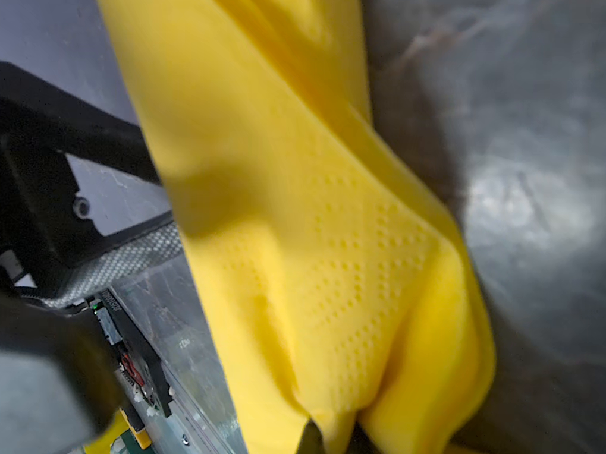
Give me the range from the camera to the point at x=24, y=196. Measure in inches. roughly 4.5 inches
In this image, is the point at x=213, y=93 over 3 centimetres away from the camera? yep
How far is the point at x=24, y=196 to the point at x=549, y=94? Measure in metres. roughly 0.125 metres
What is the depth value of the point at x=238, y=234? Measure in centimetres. roughly 7.3 centimetres
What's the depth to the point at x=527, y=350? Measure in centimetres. roughly 5.3 centimetres
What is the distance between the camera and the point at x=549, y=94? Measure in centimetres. roughly 3.9 centimetres
